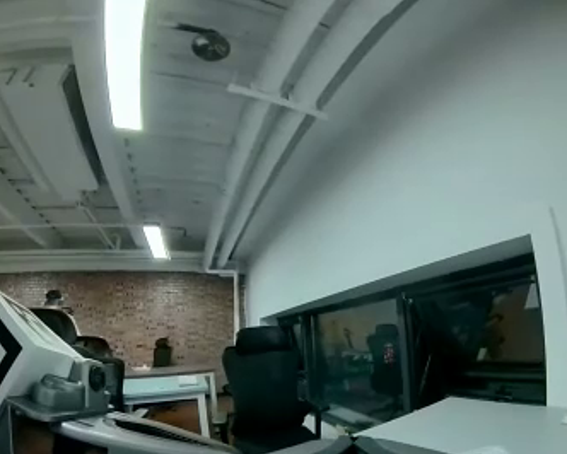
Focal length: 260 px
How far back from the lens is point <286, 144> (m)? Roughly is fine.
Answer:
2.0 meters
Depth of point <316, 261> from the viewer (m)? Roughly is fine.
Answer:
2.2 meters
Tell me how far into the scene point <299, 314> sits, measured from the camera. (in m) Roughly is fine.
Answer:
3.0 meters
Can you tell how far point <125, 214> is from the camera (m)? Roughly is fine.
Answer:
3.3 meters
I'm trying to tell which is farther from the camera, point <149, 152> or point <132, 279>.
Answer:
Point <132, 279>
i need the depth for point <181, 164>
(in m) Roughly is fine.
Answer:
3.0 meters
